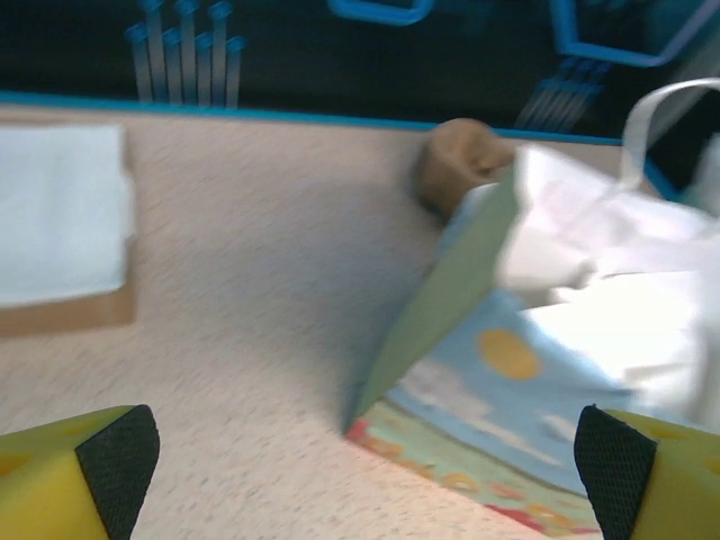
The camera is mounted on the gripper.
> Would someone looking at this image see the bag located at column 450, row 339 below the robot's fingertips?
No.
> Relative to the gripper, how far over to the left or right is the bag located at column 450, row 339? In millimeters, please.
Right 42 millimeters.
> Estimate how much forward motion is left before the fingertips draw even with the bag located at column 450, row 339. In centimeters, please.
11.4 centimeters.
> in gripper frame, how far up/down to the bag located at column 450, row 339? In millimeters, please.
Down 59 millimeters.
